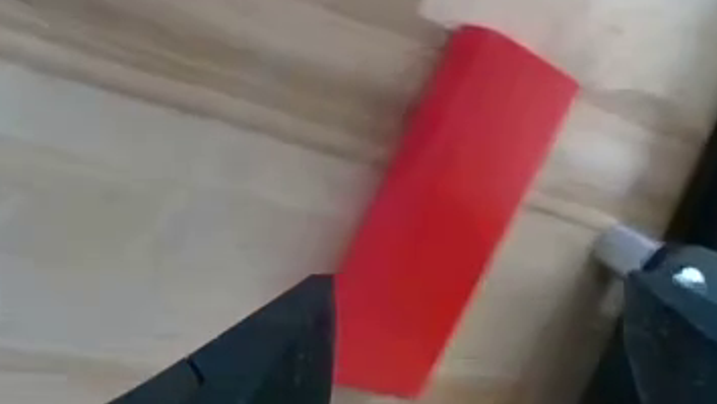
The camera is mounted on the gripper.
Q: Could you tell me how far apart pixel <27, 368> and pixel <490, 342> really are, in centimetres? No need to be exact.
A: 10 cm
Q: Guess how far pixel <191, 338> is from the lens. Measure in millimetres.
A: 138 mm
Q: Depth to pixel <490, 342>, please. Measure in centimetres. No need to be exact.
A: 16 cm
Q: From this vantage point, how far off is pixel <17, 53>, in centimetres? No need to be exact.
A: 11 cm
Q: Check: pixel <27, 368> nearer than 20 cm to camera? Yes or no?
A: yes
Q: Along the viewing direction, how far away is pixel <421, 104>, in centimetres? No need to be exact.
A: 13 cm
